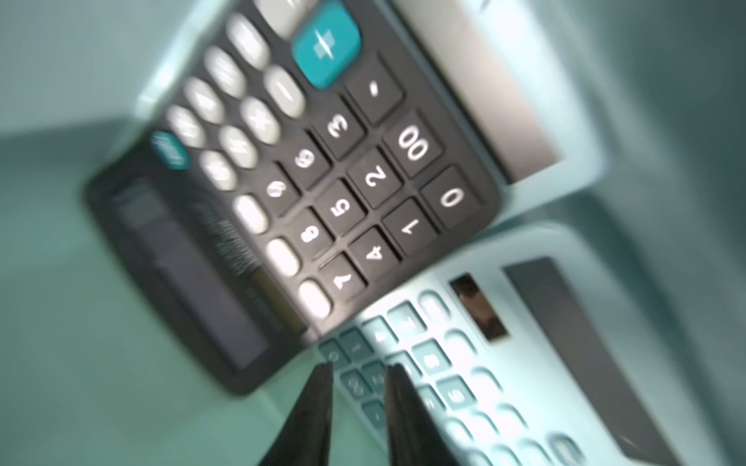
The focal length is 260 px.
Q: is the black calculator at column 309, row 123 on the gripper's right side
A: No.
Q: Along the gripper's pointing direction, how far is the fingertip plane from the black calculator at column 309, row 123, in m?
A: 0.043 m.
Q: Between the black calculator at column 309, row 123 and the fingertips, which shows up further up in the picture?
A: The black calculator at column 309, row 123.
